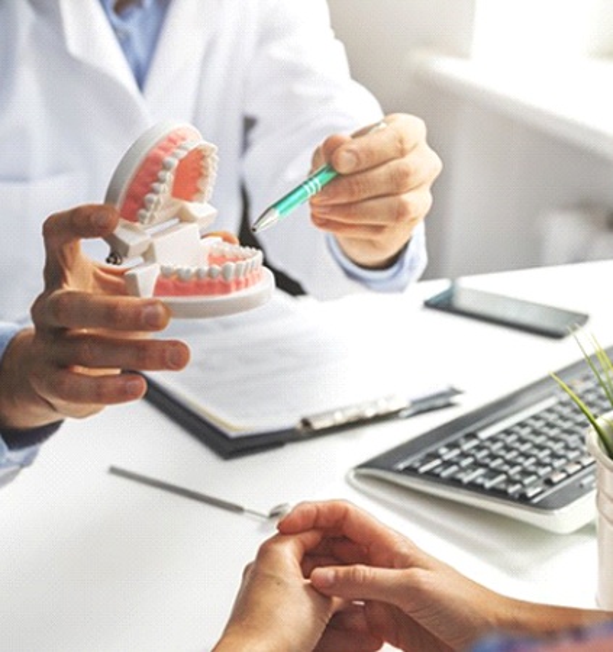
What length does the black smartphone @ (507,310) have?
0.14 metres.

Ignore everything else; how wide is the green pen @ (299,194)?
0.01 metres.

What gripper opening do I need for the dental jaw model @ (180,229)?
0.07 metres.

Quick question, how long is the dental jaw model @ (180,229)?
0.12 metres.

